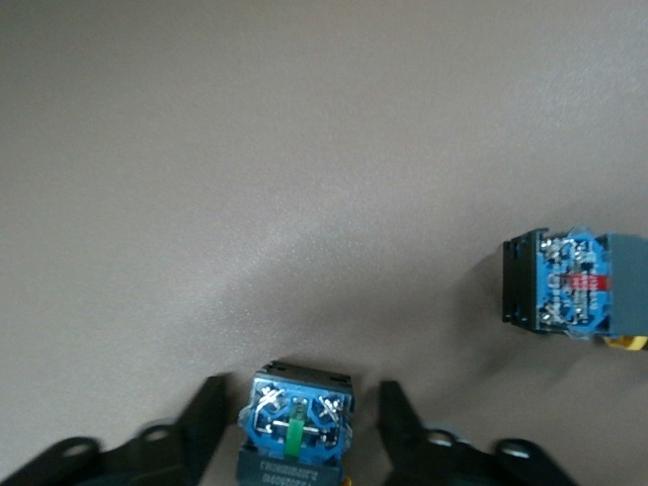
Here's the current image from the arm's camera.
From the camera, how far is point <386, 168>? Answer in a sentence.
It's roughly 6.4 inches from the lens.

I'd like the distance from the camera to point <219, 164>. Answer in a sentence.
The depth is 6.5 inches.

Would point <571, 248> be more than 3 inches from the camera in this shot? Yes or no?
yes

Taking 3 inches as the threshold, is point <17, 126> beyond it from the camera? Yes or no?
yes

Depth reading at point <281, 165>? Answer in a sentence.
That's 6.5 inches.

